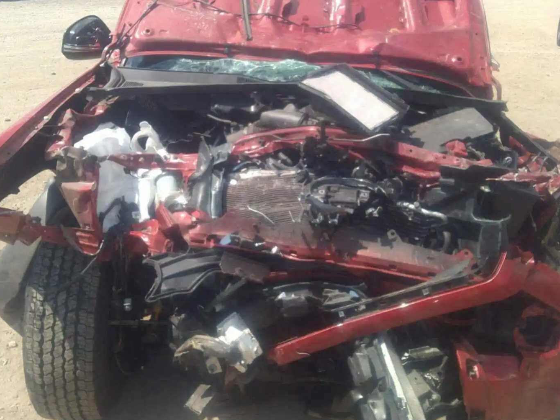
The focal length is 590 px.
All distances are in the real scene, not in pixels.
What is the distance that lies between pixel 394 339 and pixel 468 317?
319mm

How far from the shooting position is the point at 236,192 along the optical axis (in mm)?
2452

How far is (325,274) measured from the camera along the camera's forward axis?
91.0 inches

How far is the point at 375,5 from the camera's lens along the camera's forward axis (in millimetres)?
3808

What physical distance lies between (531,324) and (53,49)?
38.8 ft

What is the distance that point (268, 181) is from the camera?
246cm

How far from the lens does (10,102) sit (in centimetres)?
773

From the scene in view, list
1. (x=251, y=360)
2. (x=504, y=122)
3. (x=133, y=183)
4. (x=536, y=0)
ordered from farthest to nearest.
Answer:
(x=536, y=0) > (x=504, y=122) > (x=133, y=183) > (x=251, y=360)

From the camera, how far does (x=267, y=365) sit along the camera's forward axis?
97.3 inches

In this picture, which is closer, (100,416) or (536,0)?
(100,416)

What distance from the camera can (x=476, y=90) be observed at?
342 centimetres

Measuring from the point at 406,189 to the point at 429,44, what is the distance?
136cm

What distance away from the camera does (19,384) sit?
303cm

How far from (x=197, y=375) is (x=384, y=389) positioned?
1.02 meters

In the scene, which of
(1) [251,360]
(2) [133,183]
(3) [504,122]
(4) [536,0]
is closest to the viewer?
(1) [251,360]

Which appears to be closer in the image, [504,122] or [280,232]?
[280,232]

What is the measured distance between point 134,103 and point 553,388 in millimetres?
2506

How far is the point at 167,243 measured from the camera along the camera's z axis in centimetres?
231

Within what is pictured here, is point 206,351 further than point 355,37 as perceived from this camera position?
No

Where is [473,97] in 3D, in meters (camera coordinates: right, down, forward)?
(1.07, -0.63, 3.28)

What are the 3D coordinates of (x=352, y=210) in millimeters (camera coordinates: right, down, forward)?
(271, 0, 2216)

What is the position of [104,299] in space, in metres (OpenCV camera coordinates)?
(-0.75, 0.38, 2.55)

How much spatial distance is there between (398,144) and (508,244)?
1.98 feet
